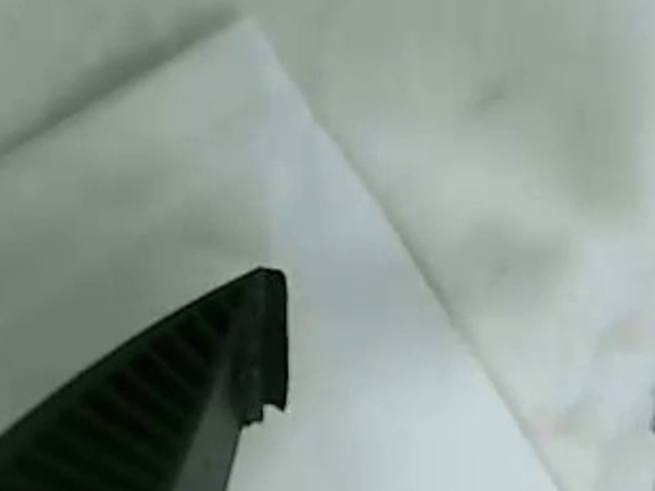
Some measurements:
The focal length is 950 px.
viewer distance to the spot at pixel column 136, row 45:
13 cm
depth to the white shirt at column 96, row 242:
14 cm
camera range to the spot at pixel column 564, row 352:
15 cm
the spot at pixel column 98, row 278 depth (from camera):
14 cm
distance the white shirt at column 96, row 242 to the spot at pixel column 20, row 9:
4 cm
